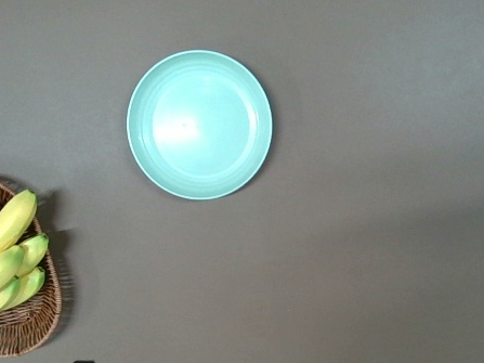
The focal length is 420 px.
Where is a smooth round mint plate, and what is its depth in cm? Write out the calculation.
Pixel: (198, 122)
Edge pixels: (199, 50), (199, 198)
Apparent size = 198 − 50 = 148 px
Actual size ≈ 19.8 cm
Depth = focal length × actual size ÷ apparent size = 420 × 19.8 ÷ 148 = 56.2 cm
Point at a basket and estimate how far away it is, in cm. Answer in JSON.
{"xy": [9, 334], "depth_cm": 64.6}
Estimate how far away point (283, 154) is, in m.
0.599
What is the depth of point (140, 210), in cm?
61.9
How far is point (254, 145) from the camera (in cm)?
58.5
